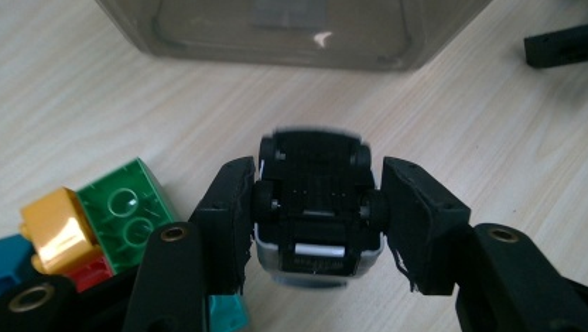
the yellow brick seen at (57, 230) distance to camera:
0.126 meters
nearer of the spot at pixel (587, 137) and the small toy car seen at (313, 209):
the small toy car seen at (313, 209)
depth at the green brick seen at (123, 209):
0.144 meters
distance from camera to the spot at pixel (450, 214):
0.072 meters
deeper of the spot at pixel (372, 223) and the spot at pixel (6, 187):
the spot at pixel (6, 187)
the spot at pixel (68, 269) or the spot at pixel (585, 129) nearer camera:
the spot at pixel (68, 269)
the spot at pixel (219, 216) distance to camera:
0.075 meters
